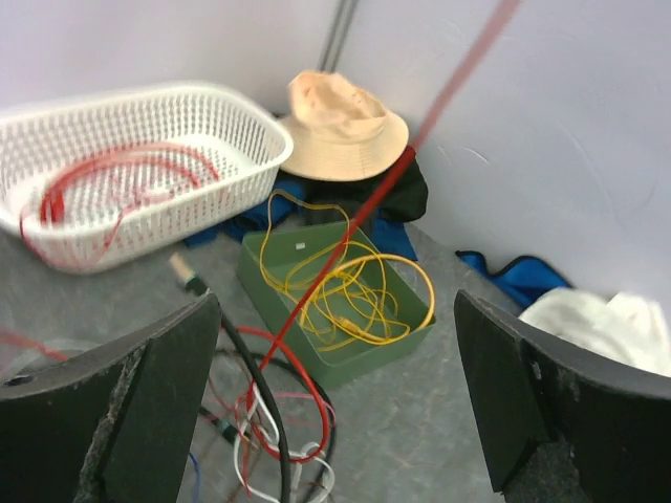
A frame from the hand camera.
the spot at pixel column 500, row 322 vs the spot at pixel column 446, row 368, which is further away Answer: The spot at pixel column 446, row 368
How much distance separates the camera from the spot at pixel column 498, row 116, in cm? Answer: 68.7 centimetres
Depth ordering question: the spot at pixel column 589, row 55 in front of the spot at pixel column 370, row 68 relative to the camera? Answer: Yes
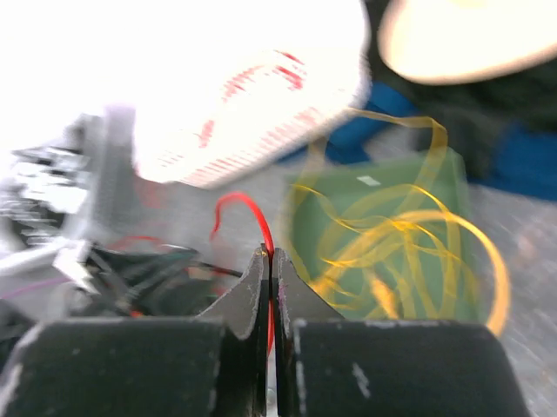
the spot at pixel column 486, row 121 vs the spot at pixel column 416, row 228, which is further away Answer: The spot at pixel column 416, row 228
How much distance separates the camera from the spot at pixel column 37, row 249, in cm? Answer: 50.2 centimetres
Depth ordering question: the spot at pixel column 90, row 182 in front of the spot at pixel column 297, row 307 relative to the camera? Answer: No
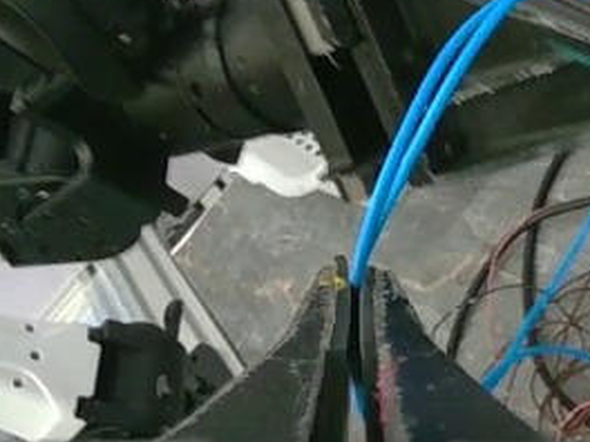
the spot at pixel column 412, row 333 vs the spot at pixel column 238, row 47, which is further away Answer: The spot at pixel column 238, row 47
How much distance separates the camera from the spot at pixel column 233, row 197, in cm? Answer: 79.7 centimetres
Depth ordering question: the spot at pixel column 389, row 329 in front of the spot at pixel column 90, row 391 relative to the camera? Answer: Yes
